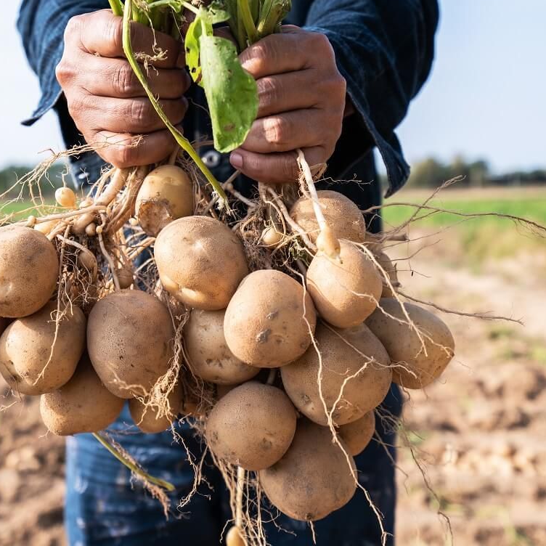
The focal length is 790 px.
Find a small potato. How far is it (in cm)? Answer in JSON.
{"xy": [339, 375], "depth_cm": 43.7}
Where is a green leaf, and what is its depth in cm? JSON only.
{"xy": [227, 92], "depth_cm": 43.3}
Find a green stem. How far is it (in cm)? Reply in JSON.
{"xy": [133, 465], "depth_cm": 55.3}
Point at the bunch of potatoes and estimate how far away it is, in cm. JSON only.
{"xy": [221, 341], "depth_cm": 45.8}
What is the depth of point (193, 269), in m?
0.45
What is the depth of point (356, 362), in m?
0.44
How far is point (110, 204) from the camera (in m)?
0.53
